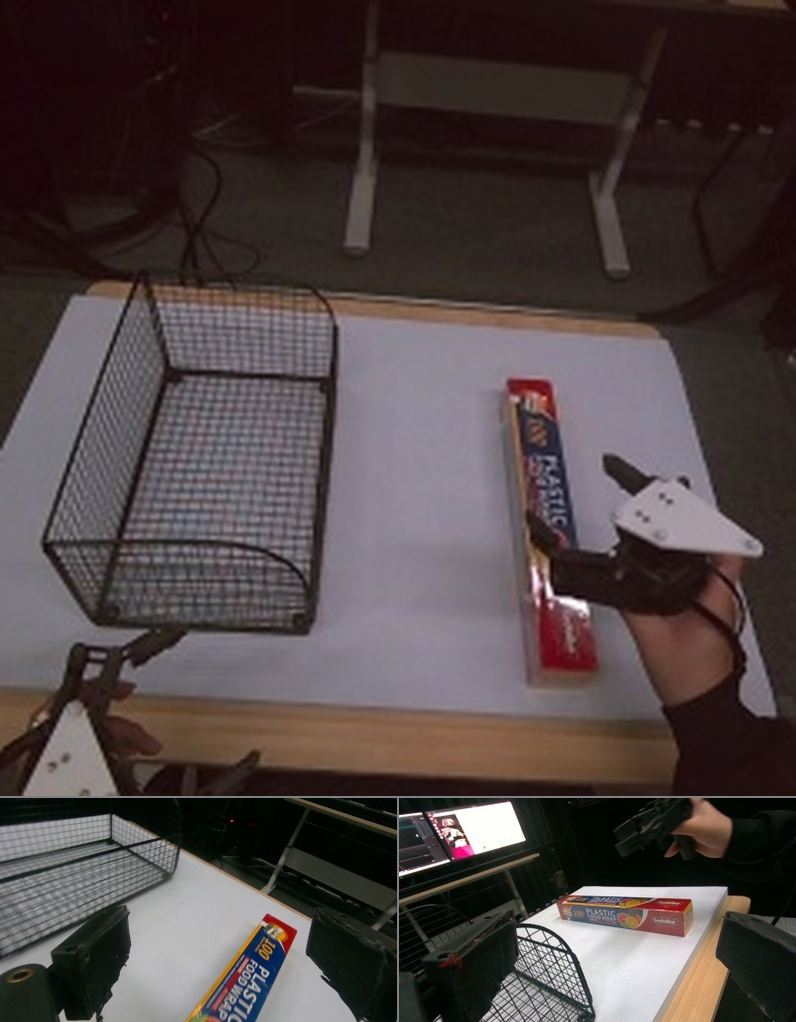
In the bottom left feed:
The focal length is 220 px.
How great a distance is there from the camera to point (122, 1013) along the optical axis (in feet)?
0.760

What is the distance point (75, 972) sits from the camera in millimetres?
61

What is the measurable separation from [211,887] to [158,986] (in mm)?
261

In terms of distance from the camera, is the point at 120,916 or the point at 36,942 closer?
the point at 120,916

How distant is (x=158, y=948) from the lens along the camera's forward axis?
311mm

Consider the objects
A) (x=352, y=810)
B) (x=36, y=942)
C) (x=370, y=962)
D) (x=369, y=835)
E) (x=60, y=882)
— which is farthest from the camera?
(x=369, y=835)

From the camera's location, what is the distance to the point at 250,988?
0.761 feet

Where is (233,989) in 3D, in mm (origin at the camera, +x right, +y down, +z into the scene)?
(36, 82, 226)

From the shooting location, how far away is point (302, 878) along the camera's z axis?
2120 millimetres

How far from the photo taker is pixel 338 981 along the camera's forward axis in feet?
0.257

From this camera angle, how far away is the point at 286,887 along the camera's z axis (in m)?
1.915

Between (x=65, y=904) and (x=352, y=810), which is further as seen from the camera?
(x=352, y=810)

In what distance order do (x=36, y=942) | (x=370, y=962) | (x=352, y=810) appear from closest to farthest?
(x=370, y=962) → (x=36, y=942) → (x=352, y=810)

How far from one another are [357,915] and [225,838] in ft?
4.268

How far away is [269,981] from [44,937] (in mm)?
283

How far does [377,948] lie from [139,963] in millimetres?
262

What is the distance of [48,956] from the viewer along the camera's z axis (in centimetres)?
25.9

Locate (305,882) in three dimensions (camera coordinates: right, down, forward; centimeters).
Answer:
(102.8, -26.1, 209.8)

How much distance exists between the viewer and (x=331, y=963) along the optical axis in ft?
0.267

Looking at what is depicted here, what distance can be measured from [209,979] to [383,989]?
0.243 m

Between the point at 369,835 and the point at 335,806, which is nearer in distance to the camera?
the point at 335,806

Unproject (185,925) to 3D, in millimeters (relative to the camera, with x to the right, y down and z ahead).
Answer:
(-22, 25, 360)

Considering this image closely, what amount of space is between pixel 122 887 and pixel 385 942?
386mm
